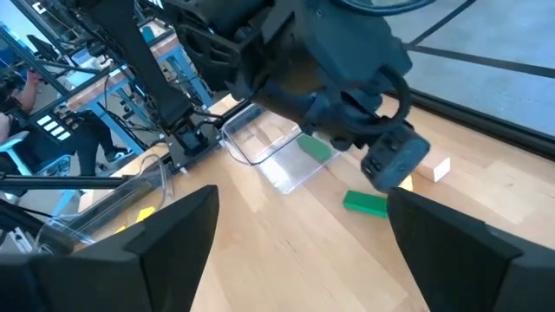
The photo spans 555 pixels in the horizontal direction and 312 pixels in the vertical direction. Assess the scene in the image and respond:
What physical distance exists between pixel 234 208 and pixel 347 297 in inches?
9.45

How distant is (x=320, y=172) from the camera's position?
0.47 metres

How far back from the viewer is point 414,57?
1864 mm

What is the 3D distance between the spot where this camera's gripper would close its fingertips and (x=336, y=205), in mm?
319

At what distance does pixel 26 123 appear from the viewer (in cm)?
151.1

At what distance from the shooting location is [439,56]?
176.7cm

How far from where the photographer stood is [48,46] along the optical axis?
2225 mm

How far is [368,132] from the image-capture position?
0.25 metres

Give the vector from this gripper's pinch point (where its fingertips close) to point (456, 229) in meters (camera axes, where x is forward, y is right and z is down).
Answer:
(-0.038, 0.036, 0.001)

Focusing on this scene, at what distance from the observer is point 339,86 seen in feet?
0.65

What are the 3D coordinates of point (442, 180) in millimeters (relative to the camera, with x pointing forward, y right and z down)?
(373, 226, 38)

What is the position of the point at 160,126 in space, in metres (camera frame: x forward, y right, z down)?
(0.596, -0.245, -0.055)

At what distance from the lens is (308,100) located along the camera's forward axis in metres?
0.26

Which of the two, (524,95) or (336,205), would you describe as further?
(524,95)

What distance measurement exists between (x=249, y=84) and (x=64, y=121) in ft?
5.95

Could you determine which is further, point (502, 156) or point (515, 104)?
point (515, 104)

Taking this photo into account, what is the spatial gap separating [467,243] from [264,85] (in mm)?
202

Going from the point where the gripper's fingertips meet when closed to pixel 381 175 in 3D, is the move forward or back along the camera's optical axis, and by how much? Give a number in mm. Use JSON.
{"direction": "forward", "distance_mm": 127}

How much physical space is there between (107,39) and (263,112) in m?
0.34

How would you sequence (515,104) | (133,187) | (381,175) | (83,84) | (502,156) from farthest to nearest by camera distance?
(83,84) → (515,104) → (133,187) → (502,156) → (381,175)

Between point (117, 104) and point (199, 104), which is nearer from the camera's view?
point (117, 104)

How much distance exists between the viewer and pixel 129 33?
433 millimetres

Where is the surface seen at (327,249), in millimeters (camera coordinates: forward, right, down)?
(372, 70, 129)

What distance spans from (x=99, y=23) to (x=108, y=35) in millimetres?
27

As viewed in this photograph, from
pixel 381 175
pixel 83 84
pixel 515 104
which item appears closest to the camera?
pixel 381 175

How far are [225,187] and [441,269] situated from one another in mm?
483

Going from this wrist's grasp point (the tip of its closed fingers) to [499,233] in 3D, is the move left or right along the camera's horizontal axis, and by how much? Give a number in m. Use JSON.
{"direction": "right", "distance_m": 0.046}
